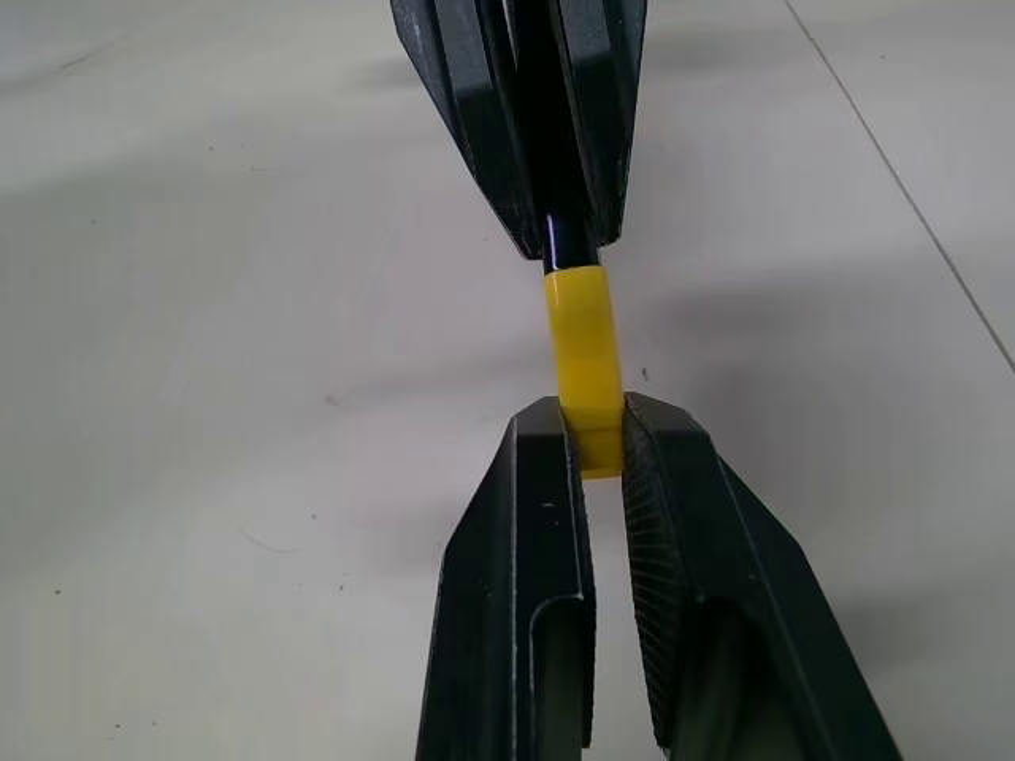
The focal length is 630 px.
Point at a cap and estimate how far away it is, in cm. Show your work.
Position in the image: (578, 357)
Edge pixels: (574, 266), (602, 477)
Size in pixels = √((602 − 574)² + (477 − 266)²) = 213 px
Physical size ≈ 3.1 cm
Distance = focal length × physical size ÷ size in pixels = 630 × 3.1 ÷ 213 = 9.2 cm
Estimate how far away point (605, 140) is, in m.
0.096
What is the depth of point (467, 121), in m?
0.091
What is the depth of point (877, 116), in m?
0.222
